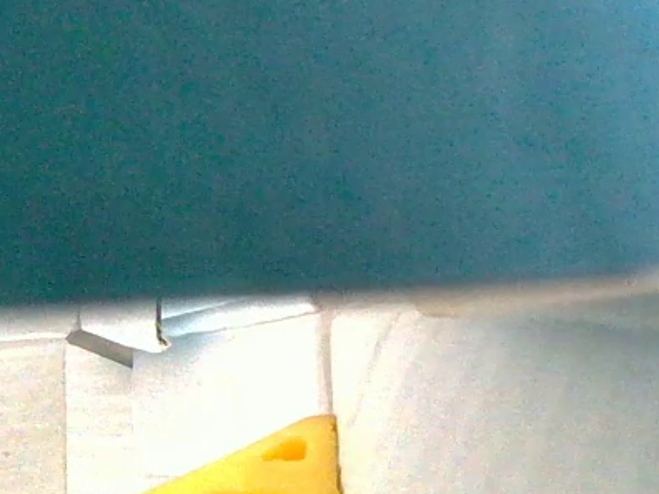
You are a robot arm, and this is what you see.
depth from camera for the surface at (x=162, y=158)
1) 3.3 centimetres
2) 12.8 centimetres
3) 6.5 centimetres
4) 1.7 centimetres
2
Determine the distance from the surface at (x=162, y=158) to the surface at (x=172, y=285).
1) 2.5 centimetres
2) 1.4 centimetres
1
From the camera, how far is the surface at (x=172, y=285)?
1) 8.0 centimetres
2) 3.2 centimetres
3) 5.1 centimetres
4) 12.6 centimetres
4
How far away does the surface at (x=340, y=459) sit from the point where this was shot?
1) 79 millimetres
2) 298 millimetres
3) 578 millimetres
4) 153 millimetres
1
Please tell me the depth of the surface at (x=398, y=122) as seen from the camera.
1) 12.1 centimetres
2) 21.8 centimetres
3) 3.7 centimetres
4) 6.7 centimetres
1
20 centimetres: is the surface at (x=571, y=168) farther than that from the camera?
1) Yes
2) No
2
